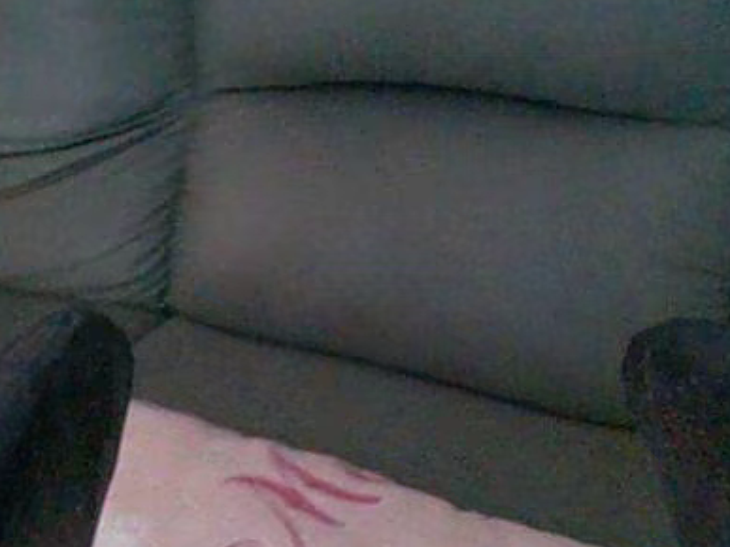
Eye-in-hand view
In camera coordinates, point (x=215, y=502) has a depth of 42.7 cm.
In camera coordinates, point (x=151, y=95) has a depth of 78.7 cm.
In camera coordinates, point (x=95, y=163) has a depth of 80.6 cm.
In camera coordinates, point (x=59, y=272) has a depth of 83.0 cm.
